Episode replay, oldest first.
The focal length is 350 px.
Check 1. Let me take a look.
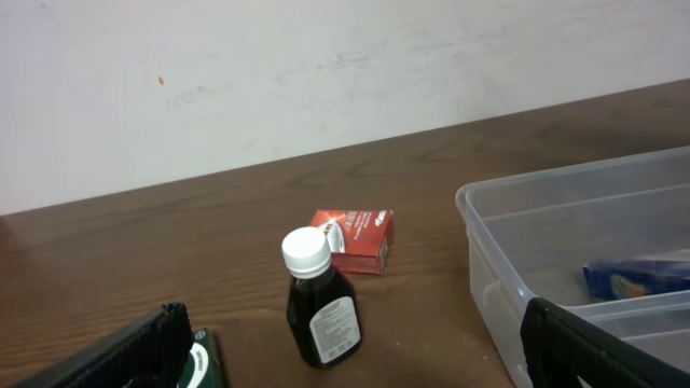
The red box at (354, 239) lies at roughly three hundred forty-two millimetres from the camera.
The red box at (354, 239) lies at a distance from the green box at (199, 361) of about one hundred sixty-four millimetres.
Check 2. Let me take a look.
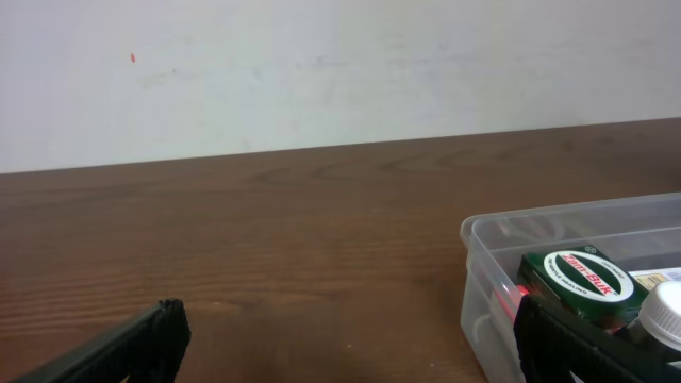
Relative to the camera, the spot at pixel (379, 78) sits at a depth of five hundred sixty-five millimetres.
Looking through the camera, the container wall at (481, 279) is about two hundred thirty-two millimetres away.
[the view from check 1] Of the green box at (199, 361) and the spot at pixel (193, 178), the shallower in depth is the green box at (199, 361).
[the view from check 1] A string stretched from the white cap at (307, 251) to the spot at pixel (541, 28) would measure five hundred fifty-seven millimetres.
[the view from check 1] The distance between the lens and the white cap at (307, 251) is two hundred seventeen millimetres.
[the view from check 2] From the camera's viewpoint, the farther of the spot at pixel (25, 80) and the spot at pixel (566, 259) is the spot at pixel (25, 80).
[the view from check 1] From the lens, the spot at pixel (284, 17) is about four hundred ninety-eight millimetres away.
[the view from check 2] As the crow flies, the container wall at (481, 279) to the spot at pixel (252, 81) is four hundred forty-nine millimetres.
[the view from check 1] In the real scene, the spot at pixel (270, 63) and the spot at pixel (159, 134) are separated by two hundred fifteen millimetres, point to point.
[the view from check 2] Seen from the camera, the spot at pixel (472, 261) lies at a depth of two hundred thirty-nine millimetres.
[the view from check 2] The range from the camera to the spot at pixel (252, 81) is five hundred thirty-seven millimetres.
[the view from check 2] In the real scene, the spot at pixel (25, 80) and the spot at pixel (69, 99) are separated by fifty-six millimetres, point to point.
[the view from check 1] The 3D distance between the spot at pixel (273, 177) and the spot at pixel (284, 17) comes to two hundred thirty-six millimetres.
